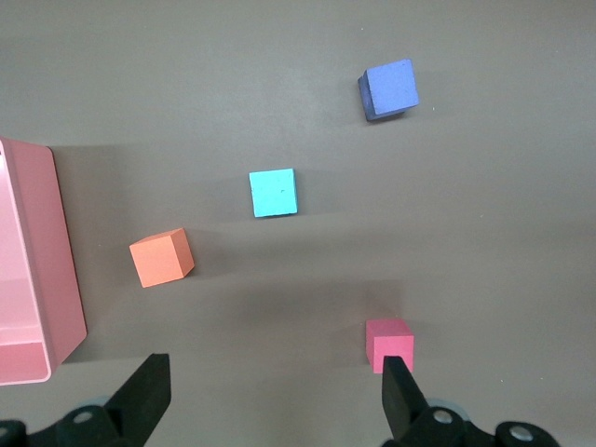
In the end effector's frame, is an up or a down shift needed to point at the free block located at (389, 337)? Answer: It's down in the gripper's frame.
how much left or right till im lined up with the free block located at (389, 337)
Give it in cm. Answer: Around 13.8 cm right.
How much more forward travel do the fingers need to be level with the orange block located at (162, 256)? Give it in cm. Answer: Looks like 32.7 cm.
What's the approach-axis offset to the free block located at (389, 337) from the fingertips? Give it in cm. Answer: Roughly 34.8 cm ahead of the tips.
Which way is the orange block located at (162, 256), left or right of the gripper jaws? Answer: Looks like left.
